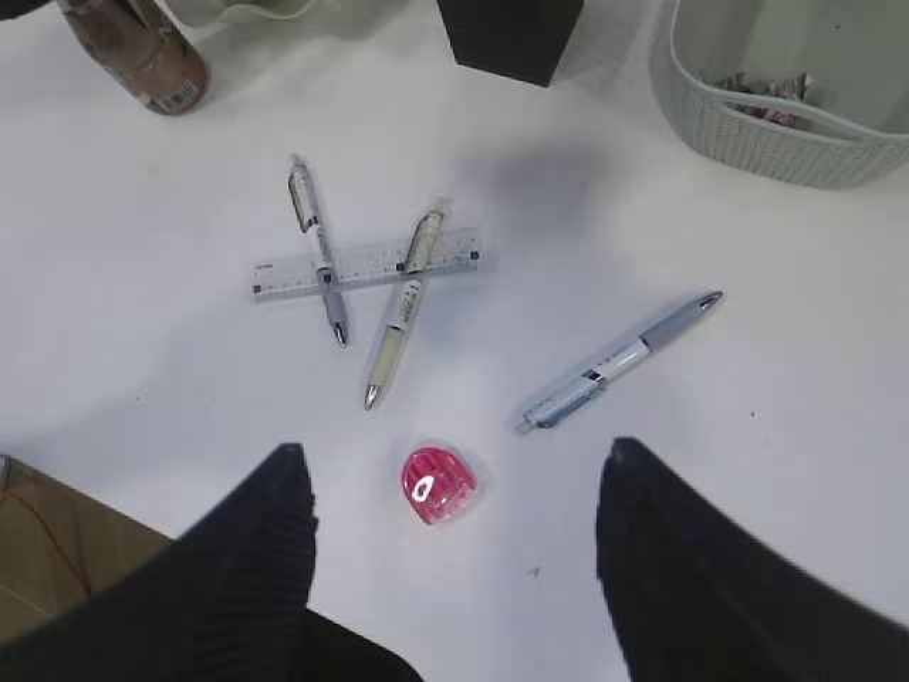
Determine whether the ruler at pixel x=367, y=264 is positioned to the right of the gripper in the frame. No.
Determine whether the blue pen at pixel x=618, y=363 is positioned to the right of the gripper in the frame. Yes.
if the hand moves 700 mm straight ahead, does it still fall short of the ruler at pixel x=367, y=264 No.
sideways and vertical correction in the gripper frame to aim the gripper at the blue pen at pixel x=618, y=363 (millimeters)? Right: 104 mm, down: 124 mm.
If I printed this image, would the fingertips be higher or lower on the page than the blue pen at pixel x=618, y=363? Lower.
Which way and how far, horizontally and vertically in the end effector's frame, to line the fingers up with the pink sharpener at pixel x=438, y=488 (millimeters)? Left: 3 mm, down: 186 mm.
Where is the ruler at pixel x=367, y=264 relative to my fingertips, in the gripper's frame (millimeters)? Left: 49 mm, down: 90 mm, forward: 339 mm.
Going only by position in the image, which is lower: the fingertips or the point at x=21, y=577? The point at x=21, y=577.
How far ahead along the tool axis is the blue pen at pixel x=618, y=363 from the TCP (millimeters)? 260 mm.
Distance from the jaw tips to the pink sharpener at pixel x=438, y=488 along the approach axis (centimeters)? 22.7 cm.
